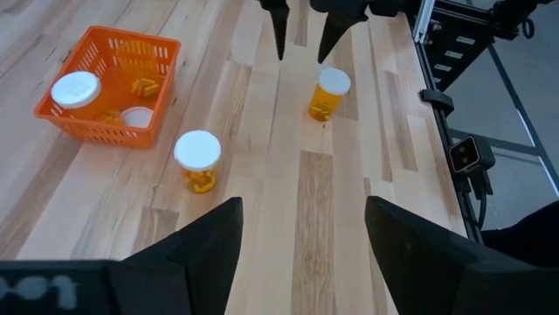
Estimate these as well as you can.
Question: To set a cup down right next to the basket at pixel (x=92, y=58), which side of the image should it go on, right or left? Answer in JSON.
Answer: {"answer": "left"}

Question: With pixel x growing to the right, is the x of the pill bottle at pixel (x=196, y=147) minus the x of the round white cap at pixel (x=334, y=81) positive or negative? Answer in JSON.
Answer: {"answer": "negative"}

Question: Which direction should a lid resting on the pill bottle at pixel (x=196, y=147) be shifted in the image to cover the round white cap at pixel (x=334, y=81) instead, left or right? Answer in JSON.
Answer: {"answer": "right"}

